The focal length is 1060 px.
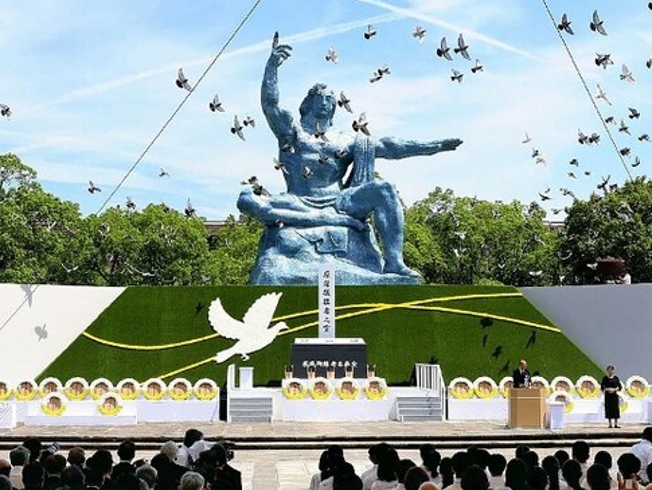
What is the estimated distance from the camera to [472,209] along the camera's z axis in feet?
223

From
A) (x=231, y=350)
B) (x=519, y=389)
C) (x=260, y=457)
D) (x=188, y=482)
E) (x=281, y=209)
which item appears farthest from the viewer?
(x=281, y=209)

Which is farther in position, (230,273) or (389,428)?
(230,273)

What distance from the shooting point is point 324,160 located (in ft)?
123

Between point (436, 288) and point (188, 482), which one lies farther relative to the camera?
point (436, 288)

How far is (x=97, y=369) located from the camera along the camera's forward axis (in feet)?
102

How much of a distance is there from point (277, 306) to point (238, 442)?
13060 mm

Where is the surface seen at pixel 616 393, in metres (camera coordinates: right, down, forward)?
(5.86, 3.00, 21.33)

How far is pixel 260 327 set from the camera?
3171 centimetres

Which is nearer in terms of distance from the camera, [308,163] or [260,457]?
[260,457]

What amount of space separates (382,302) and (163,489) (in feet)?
79.9

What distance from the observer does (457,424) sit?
75.6 feet

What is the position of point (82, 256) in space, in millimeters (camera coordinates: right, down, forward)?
(-11977, 564, 52210)

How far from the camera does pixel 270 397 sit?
2412 cm

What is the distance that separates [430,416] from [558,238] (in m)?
38.2

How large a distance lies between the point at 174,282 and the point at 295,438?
113 feet

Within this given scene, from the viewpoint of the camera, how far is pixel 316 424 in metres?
22.9

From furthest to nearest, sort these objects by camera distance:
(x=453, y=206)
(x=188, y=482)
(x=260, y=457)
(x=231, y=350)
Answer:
(x=453, y=206), (x=231, y=350), (x=260, y=457), (x=188, y=482)

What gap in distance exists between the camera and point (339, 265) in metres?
36.3

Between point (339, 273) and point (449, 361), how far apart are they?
603cm

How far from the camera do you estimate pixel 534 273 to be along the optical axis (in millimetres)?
61285

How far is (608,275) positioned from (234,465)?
112ft

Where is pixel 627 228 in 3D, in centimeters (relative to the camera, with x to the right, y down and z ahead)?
(1584, -88, 5558)
